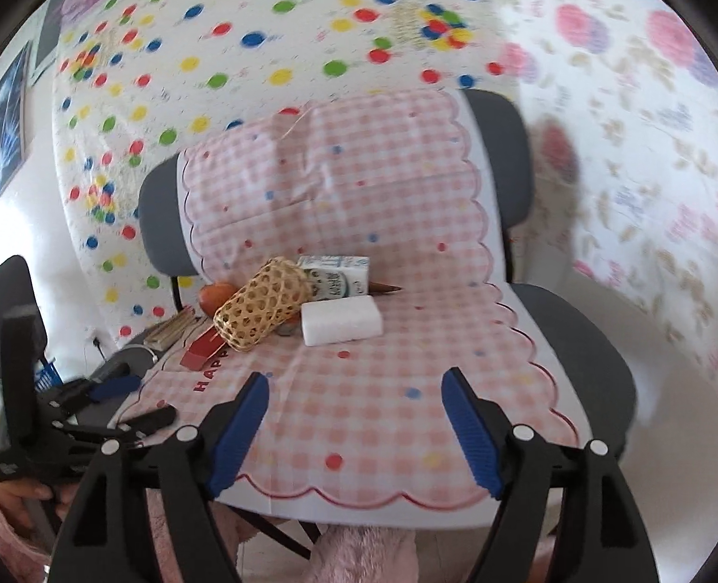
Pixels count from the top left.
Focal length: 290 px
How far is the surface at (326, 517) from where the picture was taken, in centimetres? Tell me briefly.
Looks like 19.0 centimeters.

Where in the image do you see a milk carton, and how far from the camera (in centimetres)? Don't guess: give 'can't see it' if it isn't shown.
(338, 278), 42.6 centimeters

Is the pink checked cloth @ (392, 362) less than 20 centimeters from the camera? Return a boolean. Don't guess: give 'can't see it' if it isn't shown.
false

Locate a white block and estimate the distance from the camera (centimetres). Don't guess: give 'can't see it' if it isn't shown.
(341, 320), 36.3 centimeters

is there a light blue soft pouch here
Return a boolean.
false

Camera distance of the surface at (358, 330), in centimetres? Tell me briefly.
About 36.7 centimeters from the camera.

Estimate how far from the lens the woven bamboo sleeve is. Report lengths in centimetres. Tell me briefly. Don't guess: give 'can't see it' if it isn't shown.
About 36.3 centimeters from the camera.

